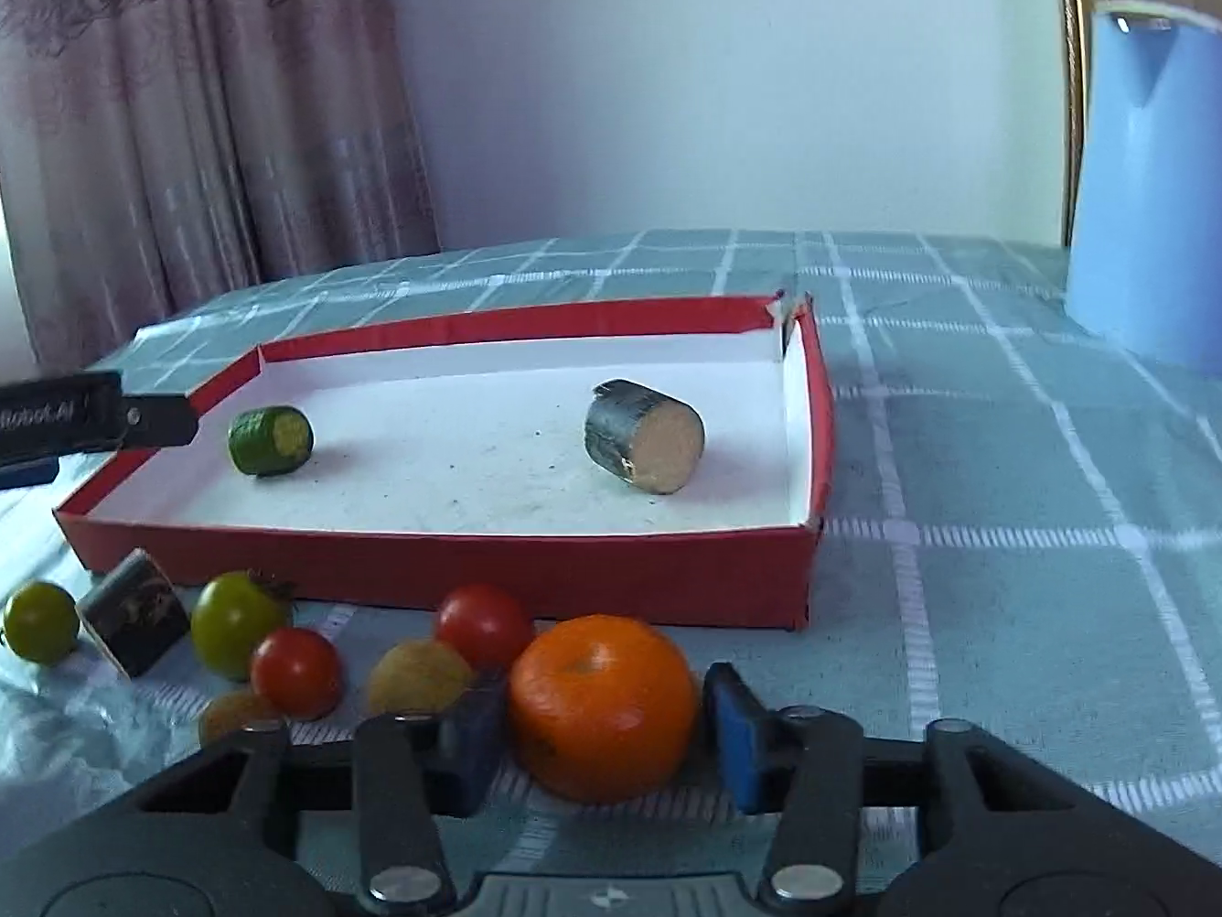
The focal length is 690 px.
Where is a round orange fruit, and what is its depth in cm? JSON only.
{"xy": [602, 695], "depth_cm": 12.3}
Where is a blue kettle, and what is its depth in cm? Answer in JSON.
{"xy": [1165, 270], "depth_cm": 28.9}
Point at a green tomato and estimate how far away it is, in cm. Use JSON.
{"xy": [236, 609], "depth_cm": 18.1}
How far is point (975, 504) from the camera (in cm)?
22.1
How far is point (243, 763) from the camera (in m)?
0.077
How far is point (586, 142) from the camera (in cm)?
111.0
